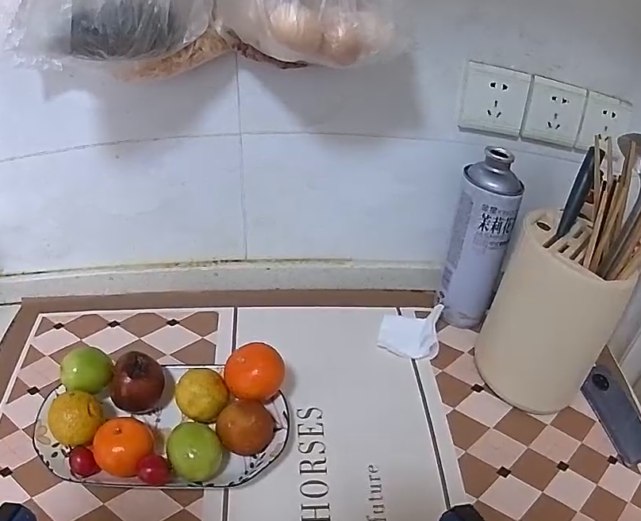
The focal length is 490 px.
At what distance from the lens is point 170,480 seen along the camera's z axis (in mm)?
422

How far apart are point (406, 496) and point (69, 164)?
0.555 metres

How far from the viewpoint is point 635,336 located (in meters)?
0.650

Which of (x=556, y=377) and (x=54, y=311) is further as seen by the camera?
(x=54, y=311)

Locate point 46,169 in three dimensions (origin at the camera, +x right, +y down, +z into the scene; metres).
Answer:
(-0.342, -0.134, 0.555)

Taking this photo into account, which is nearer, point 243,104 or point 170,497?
point 170,497

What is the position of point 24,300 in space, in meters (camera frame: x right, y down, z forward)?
(-0.448, 0.045, 0.649)

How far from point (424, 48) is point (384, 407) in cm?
41.9

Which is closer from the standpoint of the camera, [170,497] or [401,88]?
[170,497]

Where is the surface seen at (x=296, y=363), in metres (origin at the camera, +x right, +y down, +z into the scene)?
(-0.029, 0.125, 0.588)

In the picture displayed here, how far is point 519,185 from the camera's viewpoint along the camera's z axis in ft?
1.868

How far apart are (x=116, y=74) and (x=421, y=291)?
1.668ft

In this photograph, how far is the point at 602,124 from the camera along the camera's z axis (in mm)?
587

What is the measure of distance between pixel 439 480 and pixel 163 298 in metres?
0.444

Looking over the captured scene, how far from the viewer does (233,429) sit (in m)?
0.437

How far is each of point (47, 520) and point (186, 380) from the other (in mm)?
209

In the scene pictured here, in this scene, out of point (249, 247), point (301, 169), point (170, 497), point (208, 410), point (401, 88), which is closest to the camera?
point (170, 497)

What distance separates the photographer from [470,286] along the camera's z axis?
24.91 inches

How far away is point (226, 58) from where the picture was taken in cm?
51.5

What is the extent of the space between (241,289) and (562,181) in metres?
0.493

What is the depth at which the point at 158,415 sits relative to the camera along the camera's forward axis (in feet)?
1.627

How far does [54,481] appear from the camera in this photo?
417 millimetres

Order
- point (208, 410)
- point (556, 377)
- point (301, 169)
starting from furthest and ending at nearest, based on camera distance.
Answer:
point (301, 169), point (556, 377), point (208, 410)
